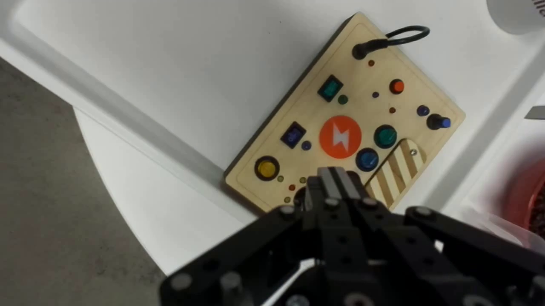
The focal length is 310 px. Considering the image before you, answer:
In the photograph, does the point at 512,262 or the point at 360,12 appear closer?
the point at 512,262

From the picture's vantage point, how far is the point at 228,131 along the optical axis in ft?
0.988

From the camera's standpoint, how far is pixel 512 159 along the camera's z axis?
35.2 cm

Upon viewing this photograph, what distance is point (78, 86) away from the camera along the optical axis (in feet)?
0.879

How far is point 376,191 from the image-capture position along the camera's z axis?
29.1 cm

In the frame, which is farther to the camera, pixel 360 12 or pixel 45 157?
pixel 45 157

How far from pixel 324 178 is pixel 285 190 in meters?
0.132

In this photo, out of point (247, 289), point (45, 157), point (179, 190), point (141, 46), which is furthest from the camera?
point (45, 157)

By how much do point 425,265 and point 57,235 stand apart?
124.8cm

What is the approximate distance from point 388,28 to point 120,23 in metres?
0.251

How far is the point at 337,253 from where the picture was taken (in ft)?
0.301

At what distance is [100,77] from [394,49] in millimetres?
266

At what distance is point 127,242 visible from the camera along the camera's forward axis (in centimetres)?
109.5

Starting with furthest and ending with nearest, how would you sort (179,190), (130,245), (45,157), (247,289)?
(130,245), (45,157), (179,190), (247,289)

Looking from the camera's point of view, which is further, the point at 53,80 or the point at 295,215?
the point at 53,80

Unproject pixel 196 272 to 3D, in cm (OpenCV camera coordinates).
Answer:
(-2.1, 3.3, 8.8)

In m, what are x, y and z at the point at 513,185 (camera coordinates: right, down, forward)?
(0.269, 0.036, 0.348)

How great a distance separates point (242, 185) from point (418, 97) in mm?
182

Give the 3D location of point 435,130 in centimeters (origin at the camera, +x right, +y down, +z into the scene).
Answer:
(15.5, -2.2, 29.6)

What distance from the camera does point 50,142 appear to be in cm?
100.1

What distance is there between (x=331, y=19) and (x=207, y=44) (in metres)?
0.121

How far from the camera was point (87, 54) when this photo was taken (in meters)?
0.275

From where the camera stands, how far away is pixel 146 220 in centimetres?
30.7
